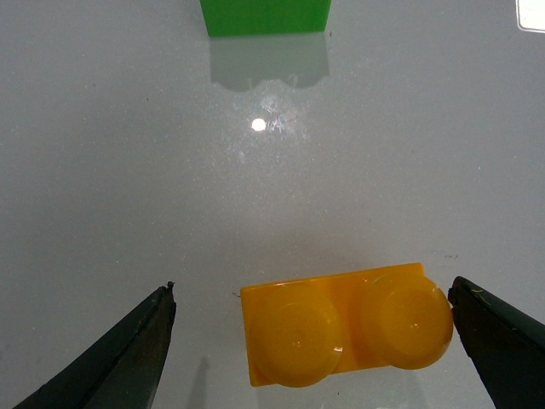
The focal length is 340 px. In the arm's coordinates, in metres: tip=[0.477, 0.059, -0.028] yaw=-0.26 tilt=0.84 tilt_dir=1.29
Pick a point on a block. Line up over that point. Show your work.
Block: pixel (345, 324)
Where the gripper would land: (302, 281)
Offset right in the image ≈ 0.013 m
Offset up in the image ≈ -0.012 m
Image right, in the arm's axes = (cos(yaw), sin(yaw)) = (cos(-0.26), sin(-0.26)) = (0.966, -0.257)
Image up, in the arm's axes = (-sin(yaw), cos(yaw)) = (0.257, 0.966)
Move = offset right · image right + offset up · image up = 0.013 · (0.966, -0.257) + (-0.012) · (0.257, 0.966) = (0.009, -0.015) m
Target = tip + move = (0.477, 0.059) + (0.009, -0.015) = (0.486, 0.044) m
Length of the move = √(0.009² + (-0.015)²) = 0.017 m
Lined up before the move (within 0.02 m)? 0.017 < 0.02, so yes
